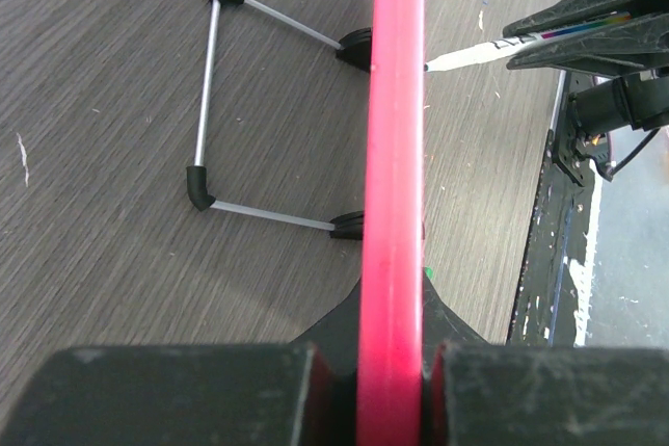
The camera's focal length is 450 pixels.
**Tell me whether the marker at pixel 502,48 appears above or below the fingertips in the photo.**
above

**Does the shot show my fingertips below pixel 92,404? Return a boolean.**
false

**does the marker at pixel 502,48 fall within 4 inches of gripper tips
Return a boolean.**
false

